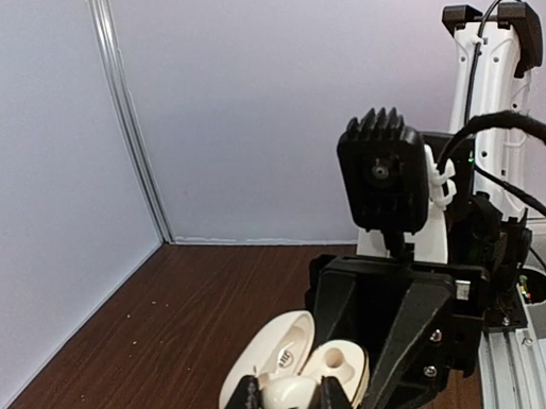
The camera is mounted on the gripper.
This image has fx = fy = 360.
Input: distance camera point (525, 390)
Give it in cm. Reply in plain English.
Output: The camera sees point (525, 390) at a depth of 31.3 centimeters.
Input: Estimate depth: point (28, 312). Give it in cm. Reply in plain English.
Output: The camera sees point (28, 312) at a depth of 54.7 centimeters.
Input: Which is further into the scene, point (539, 399) or point (428, 123)? Reply in plain English.
Output: As for point (539, 399) and point (428, 123), the farther away is point (428, 123).
Input: Say the depth of point (199, 194). Give it in cm. Reply in plain English.
Output: Looking through the camera, point (199, 194) is about 86.6 centimeters away.
Input: How much distance separates the camera from point (250, 358), in cm? Reply in plain English.
Output: The range from the camera to point (250, 358) is 11.0 centimeters.
